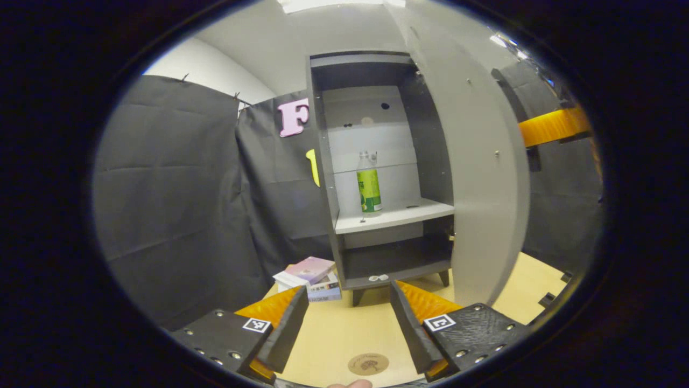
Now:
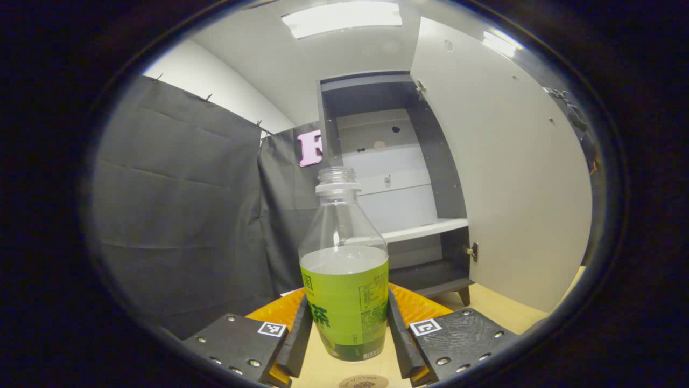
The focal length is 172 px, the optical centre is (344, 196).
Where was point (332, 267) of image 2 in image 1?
moved
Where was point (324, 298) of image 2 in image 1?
moved
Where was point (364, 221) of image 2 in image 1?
moved
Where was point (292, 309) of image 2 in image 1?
on the gripper
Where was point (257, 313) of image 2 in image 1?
on the gripper
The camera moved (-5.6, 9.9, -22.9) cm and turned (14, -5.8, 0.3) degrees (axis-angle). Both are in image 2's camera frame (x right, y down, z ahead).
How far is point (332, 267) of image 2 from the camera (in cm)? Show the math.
In image 1: it moved, so can't triangulate
Estimated depth ≈ 9.0 cm
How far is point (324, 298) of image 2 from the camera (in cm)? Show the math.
In image 1: it moved, so can't triangulate
Estimated depth ≈ 8.8 cm
